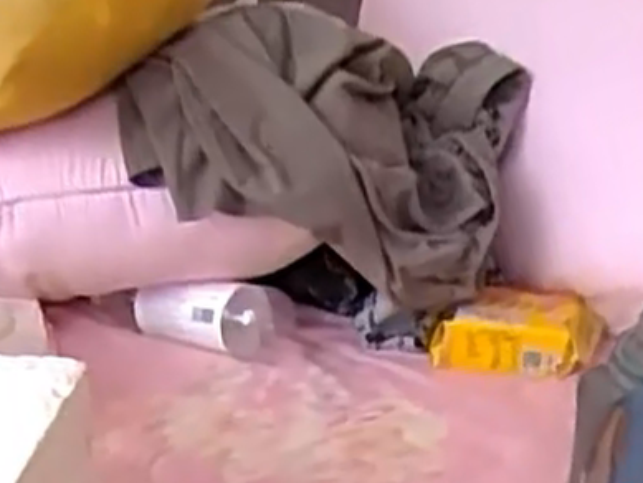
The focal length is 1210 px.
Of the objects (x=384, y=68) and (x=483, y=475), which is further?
(x=384, y=68)

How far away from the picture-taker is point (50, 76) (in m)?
0.988

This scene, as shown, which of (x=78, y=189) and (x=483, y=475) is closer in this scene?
(x=483, y=475)

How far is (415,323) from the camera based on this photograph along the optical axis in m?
1.044

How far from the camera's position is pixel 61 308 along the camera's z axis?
113.1cm

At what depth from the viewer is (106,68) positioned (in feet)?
3.308

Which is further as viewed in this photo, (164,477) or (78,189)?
(78,189)

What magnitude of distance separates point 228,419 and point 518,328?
0.800 ft

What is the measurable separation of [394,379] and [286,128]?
224 mm

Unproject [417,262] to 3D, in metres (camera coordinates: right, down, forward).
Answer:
(0.075, 0.016, 0.944)

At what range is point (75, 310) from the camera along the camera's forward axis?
1131 millimetres

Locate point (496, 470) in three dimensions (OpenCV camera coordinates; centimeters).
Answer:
(12.1, 15.8, 82.6)

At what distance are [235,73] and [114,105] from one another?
4.22 inches

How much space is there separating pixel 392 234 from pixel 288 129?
134 mm

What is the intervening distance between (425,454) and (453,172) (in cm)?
27.1

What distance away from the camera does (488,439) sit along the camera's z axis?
91.1cm

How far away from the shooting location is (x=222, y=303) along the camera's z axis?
1044mm

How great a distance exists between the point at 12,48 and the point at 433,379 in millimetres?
425

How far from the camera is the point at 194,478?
0.838 meters

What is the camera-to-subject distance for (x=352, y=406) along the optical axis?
945 mm

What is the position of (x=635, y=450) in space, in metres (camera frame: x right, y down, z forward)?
(0.141, 0.094, 0.533)
